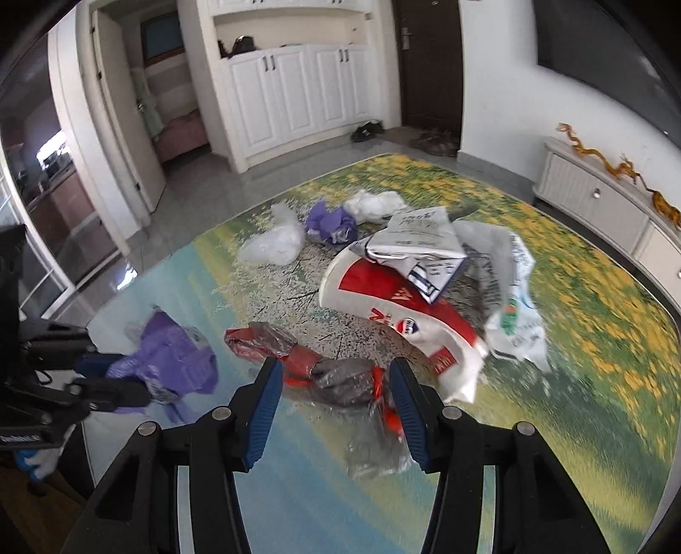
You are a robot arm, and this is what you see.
Of the two, the point at 196,349 and the point at 259,404, which one is farther back? Reply in plain English.
The point at 196,349 is farther.

From where the camera sits, does the point at 128,418 lie nearer than the point at 523,469?
nope

How much extra distance from the camera does the point at 222,262 have compared with the point at 138,387? Roughly is fine. Reply in plain English.
I'd say 164 millimeters.

Along the viewing direction, how far away is the point at 202,319? Roughly is fine. Reply in plain English.
209 millimeters from the camera.

How far is the point at 196,349 to the point at 259,404? Roughly is fine. Reply in plain English.
It's about 49 millimeters.

I'm wondering how far the point at 222,262 is from the point at 128,418. Roughly is fine. Reply in plain English.
The distance is about 182 millimeters.

